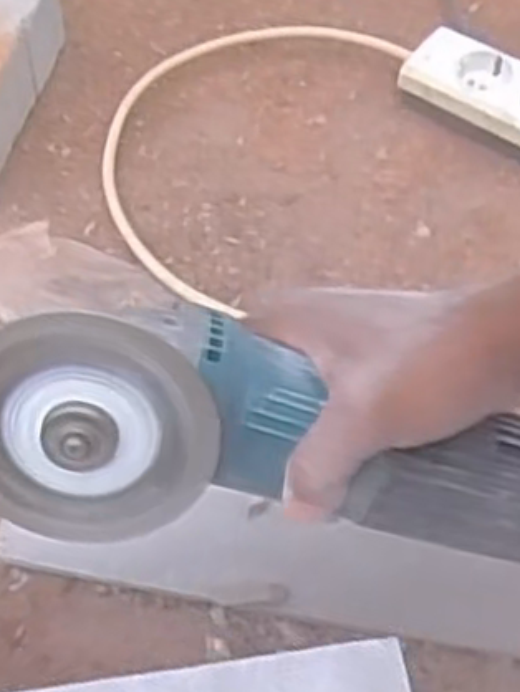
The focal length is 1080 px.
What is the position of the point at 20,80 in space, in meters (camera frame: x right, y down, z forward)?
(-0.176, -0.195, 0.768)

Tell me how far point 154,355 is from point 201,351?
0.118 feet

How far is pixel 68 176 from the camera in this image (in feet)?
2.558

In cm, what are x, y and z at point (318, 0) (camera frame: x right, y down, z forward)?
(5.1, -29.3, 90.1)

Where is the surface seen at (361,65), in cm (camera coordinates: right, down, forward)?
(8.0, -22.0, 84.0)

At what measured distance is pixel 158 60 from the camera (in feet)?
2.836

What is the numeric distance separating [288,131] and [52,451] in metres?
0.456

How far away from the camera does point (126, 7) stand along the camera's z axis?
899 mm

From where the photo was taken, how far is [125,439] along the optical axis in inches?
16.59

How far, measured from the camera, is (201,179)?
782 mm

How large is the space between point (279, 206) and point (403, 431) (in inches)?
14.73

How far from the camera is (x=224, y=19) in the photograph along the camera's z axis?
88.7cm

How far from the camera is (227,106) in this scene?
831 mm

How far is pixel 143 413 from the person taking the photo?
0.416 m

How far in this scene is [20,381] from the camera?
0.409m
